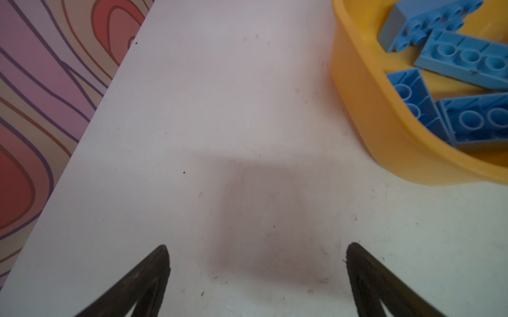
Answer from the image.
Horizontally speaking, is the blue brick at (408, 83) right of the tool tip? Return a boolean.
true
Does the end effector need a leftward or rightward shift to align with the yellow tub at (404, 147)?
right
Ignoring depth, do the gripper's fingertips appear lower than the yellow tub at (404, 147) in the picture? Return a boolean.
true
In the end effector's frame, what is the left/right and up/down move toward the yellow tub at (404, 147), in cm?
right by 8.3 cm; up by 4.8 cm
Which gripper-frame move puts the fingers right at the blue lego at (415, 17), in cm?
right by 12.8 cm; up by 11.7 cm; forward by 10.7 cm
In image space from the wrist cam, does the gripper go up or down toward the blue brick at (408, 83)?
up
